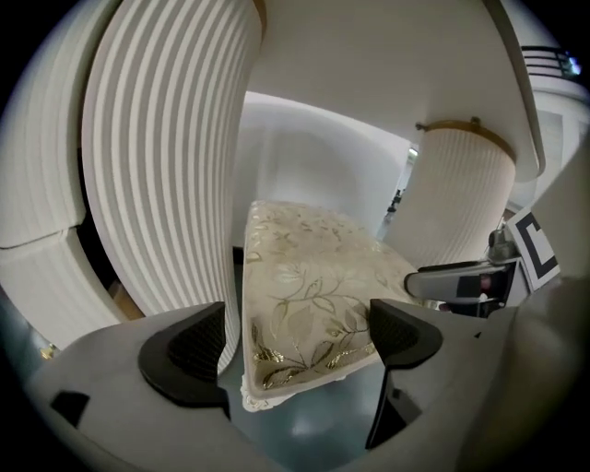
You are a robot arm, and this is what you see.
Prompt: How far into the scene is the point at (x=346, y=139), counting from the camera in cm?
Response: 46.5 centimetres.

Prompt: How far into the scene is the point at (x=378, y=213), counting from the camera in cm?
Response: 62.5 centimetres.

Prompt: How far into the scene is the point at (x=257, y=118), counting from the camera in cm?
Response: 39.8 centimetres.

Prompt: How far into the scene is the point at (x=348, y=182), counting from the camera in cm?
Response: 54.8 centimetres.

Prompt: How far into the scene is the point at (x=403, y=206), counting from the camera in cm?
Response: 31.6 centimetres.

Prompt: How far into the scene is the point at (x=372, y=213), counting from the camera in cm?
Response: 62.5 centimetres.

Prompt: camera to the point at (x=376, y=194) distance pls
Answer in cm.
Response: 58.2 centimetres.

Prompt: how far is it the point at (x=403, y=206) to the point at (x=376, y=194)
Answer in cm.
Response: 29.9 centimetres.

